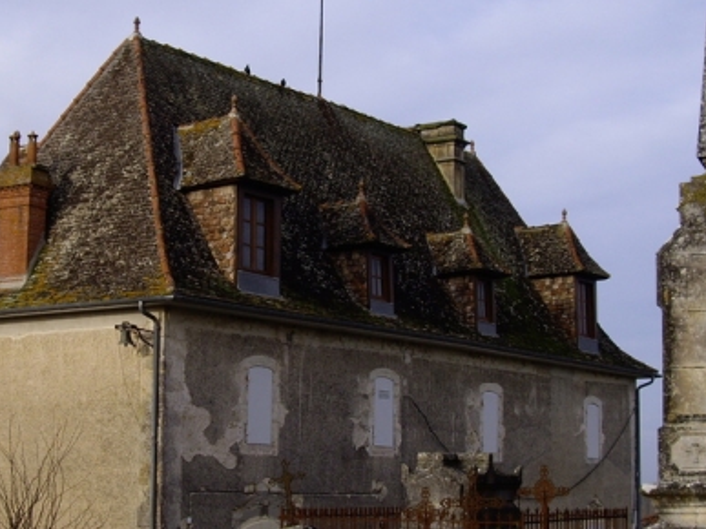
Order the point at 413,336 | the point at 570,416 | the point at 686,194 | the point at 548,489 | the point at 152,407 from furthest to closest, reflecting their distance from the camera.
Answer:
1. the point at 570,416
2. the point at 413,336
3. the point at 152,407
4. the point at 548,489
5. the point at 686,194

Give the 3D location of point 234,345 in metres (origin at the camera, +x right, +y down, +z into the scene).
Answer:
(-1.94, 1.33, 21.79)

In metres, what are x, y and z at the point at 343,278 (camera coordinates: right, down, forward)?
(-0.17, 0.25, 24.65)

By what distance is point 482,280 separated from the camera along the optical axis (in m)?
27.5

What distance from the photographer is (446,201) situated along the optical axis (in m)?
31.5

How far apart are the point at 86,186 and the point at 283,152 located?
192 inches

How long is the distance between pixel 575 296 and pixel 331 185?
23.5 feet

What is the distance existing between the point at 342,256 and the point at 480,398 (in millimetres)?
4728

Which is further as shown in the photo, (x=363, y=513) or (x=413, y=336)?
(x=413, y=336)

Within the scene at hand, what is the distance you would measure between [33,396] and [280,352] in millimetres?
4170

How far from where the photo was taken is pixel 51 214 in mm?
22926

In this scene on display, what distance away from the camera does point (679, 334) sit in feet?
32.7

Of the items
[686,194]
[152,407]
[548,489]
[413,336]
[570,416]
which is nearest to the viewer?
[686,194]

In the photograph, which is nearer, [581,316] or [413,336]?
[413,336]

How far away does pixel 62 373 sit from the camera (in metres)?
21.6

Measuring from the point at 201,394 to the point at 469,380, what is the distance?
7714 mm

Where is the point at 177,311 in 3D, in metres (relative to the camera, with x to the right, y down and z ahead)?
(-2.73, 0.73, 20.78)

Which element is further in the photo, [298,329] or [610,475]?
[610,475]

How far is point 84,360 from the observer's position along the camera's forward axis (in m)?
21.3

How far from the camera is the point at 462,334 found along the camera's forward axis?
87.0ft

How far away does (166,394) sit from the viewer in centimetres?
2053

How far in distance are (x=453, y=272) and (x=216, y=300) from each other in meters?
7.68

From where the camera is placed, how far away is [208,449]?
69.1ft
